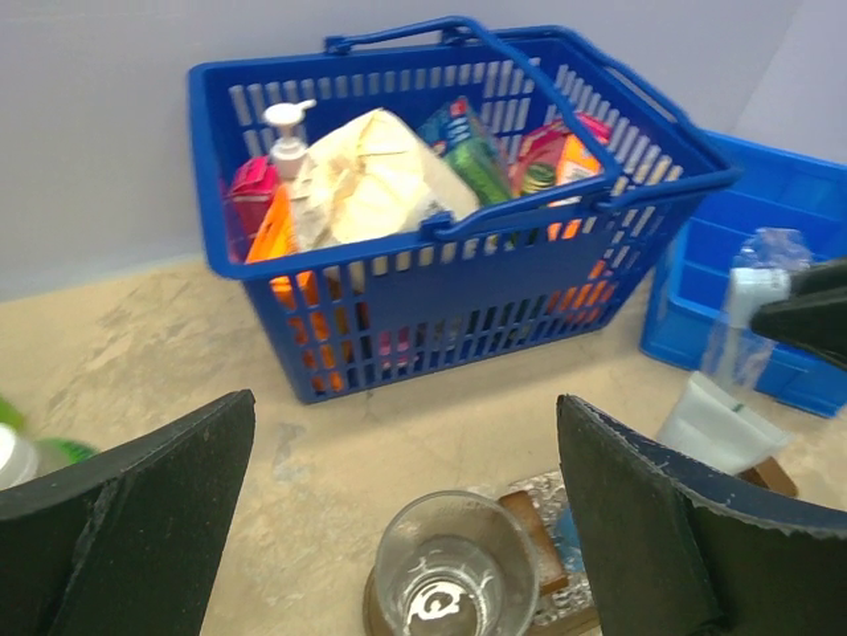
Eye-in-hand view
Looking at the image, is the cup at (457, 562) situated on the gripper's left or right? Right.
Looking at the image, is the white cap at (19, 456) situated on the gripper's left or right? Left.
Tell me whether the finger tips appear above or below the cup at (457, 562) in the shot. Above.
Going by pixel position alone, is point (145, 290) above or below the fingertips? Above.
